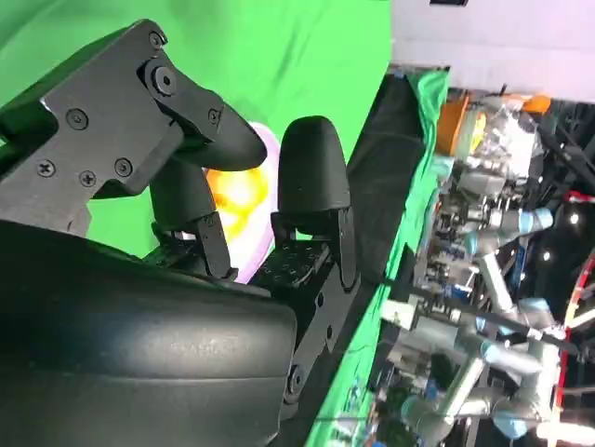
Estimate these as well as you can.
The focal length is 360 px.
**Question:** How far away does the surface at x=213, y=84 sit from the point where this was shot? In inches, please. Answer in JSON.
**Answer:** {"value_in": 11.8}

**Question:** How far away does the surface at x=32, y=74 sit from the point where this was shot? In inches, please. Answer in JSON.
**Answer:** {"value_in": 7.2}

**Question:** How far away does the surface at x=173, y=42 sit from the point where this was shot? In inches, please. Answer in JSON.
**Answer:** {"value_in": 10.1}

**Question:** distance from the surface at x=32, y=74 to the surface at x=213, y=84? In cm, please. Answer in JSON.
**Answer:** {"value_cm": 13.9}

